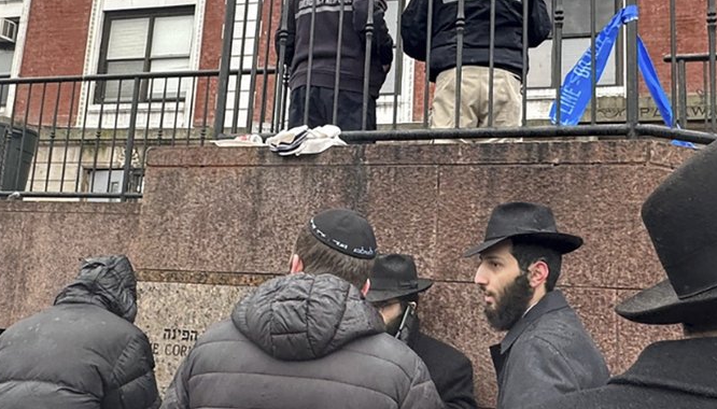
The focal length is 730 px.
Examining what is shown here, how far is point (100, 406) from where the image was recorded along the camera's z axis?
3.30 metres

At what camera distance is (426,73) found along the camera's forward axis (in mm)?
4417

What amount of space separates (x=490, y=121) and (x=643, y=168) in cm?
89

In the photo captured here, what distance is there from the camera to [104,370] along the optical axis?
3.26 metres

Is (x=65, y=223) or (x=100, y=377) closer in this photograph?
(x=100, y=377)

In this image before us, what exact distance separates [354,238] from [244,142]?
190 cm

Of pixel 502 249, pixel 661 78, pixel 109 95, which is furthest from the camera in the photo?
pixel 109 95

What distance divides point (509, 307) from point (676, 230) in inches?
68.4

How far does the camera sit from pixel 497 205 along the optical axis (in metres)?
3.51

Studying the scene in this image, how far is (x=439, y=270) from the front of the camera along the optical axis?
372cm

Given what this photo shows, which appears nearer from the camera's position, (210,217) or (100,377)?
(100,377)

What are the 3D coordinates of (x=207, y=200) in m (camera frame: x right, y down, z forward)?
(-0.87, -0.02, 4.24)

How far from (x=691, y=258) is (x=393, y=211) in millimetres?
2649

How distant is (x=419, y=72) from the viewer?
1527 cm

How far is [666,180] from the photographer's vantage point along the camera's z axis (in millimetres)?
1241

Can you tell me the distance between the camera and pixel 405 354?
2298mm

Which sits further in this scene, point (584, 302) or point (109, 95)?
point (109, 95)

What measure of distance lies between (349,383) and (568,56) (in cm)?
1352

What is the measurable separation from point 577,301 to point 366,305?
1.49m

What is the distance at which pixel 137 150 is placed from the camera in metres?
11.5

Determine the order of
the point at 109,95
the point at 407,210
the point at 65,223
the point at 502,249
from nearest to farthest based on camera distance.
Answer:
the point at 502,249 → the point at 407,210 → the point at 65,223 → the point at 109,95

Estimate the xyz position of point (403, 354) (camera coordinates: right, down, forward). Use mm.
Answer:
(142, 472, 2292)

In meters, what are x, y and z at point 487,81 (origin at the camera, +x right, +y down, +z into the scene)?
(0.77, -0.74, 4.29)
